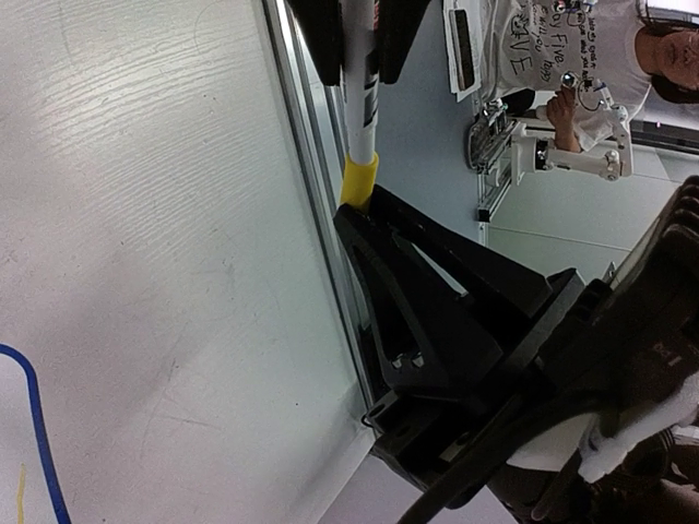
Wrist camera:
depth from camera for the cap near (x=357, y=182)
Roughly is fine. 5 in.
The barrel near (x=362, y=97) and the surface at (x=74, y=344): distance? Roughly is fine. 9 in.
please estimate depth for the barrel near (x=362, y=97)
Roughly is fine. 4 in.
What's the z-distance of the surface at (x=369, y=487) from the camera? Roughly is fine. 22 in.
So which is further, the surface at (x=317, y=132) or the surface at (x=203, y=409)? The surface at (x=317, y=132).
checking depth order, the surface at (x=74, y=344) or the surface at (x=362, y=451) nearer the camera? The surface at (x=74, y=344).
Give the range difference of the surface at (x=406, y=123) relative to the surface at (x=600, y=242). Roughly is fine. -45 in.
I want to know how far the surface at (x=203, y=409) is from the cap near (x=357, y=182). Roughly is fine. 10 in.
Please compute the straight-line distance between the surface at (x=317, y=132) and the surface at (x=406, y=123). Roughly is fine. 7 in.
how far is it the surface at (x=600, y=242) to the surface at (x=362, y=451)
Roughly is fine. 66 in.
